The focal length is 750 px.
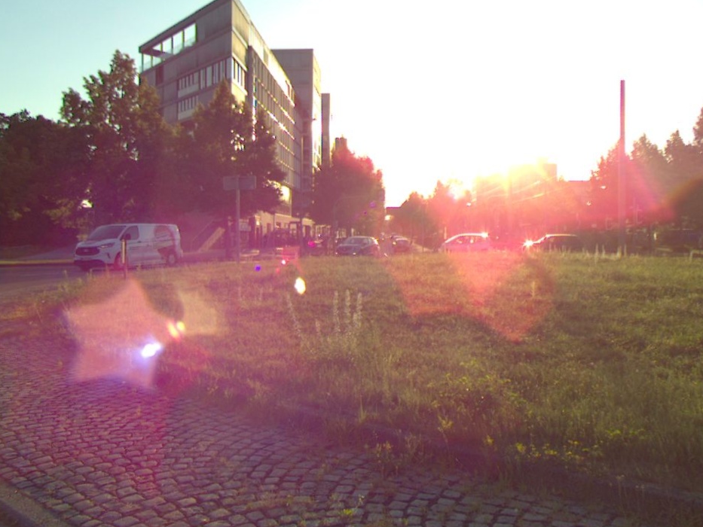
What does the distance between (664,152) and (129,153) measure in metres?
57.7

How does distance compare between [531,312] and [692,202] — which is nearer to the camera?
[531,312]

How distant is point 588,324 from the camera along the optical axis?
9291 millimetres

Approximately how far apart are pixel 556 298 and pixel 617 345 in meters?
4.34

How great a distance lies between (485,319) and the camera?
9667 mm

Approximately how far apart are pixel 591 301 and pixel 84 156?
40690 mm

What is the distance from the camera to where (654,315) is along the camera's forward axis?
32.9ft

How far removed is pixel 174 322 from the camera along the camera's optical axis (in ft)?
32.7

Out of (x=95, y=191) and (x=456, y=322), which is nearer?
(x=456, y=322)

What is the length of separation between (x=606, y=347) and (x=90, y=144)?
43.2 m

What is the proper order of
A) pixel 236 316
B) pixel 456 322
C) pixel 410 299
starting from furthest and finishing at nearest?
pixel 410 299 → pixel 236 316 → pixel 456 322

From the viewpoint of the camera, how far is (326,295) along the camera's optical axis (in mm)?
13410

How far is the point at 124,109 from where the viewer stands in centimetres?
4676

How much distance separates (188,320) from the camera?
10125 mm

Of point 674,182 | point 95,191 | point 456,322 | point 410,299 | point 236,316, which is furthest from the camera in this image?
point 674,182

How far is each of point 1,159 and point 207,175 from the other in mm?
13622

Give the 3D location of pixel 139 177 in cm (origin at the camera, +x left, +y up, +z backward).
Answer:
(1316, 522, -4600)

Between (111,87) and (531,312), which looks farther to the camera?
(111,87)

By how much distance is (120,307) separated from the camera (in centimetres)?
1148

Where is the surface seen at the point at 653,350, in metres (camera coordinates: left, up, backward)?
(-2.87, -0.79, -7.31)

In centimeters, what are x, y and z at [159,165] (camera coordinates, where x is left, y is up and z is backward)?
(1192, 592, -4599)

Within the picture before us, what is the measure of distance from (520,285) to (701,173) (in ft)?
201

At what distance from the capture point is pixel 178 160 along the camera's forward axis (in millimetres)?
49005
